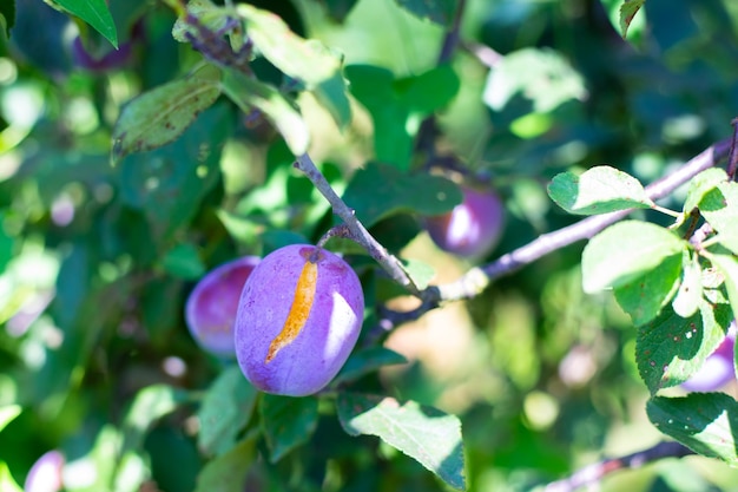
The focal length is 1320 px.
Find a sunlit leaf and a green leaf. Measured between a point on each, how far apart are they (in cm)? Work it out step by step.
Sunlit leaf: pixel (164, 112), depth ≈ 37.1 cm
Green leaf: pixel (177, 174), depth ≈ 49.1 cm
Difference across the image ≈ 1.7 cm
Depth difference = 49.1 - 37.1 = 12.0 cm
Total distance = √(difference across the image² + depth difference²) = √(1.7² + 12.0²) = 12.1 cm
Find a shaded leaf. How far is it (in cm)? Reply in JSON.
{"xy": [397, 194], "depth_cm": 44.4}
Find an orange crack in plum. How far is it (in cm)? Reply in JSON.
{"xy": [296, 309], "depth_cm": 36.6}
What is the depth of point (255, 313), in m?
0.368
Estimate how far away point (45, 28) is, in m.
0.501
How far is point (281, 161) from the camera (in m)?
0.513
